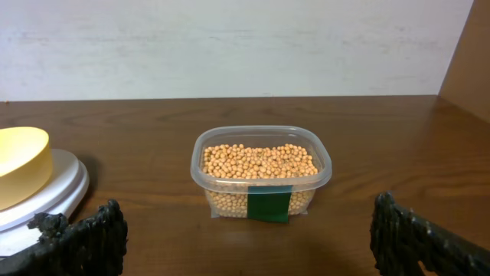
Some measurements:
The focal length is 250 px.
1. Which direction, right or left, would a camera pan that heads away from the white scale @ column 57, row 199?
Options: right | left
right
2. Taking x to grow rightward, would the offset dx = x_object - x_centre for the pale yellow bowl @ column 17, row 142 be positive or negative?
Options: negative | positive
negative
